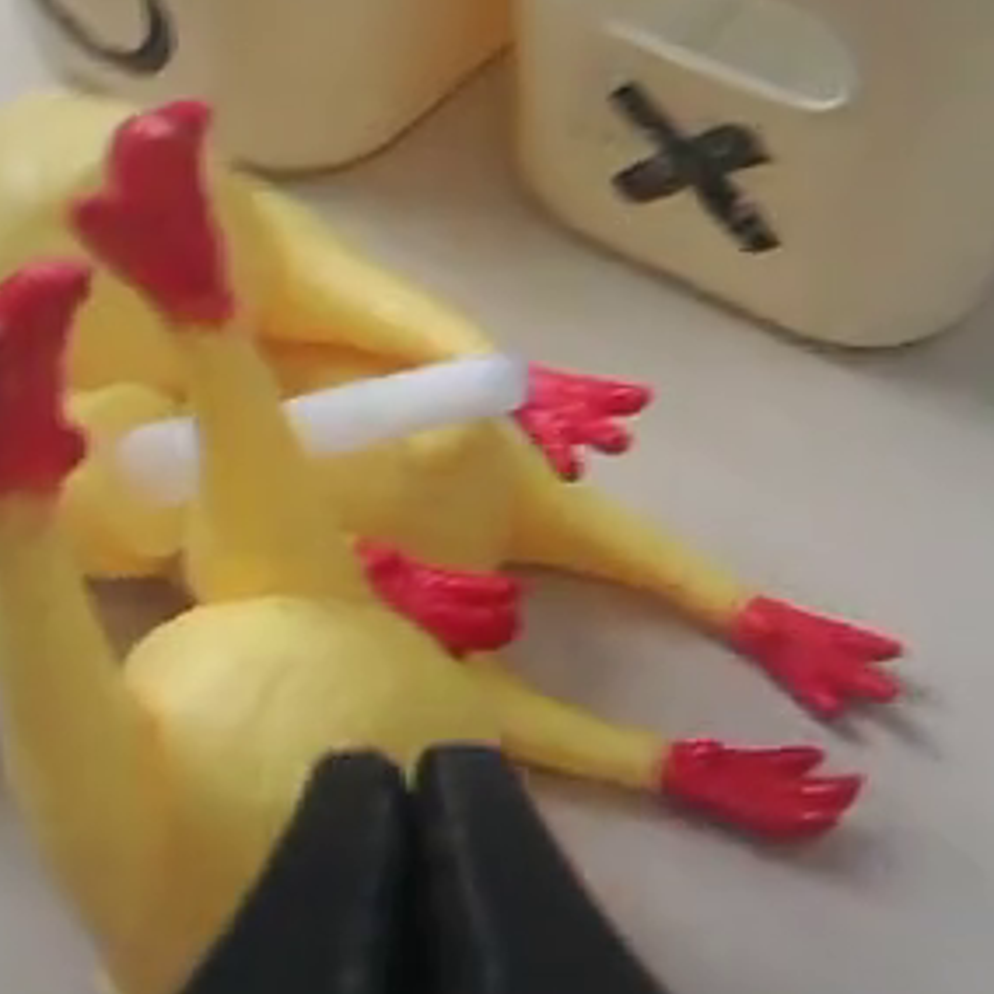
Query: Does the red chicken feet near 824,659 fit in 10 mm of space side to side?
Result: No
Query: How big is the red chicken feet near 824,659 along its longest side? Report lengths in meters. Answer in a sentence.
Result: The true length of the red chicken feet near 824,659, not its pixel size, is 0.044 m.
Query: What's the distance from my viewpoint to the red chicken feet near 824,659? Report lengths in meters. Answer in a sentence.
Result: The distance between the lens and the red chicken feet near 824,659 is 0.435 m.
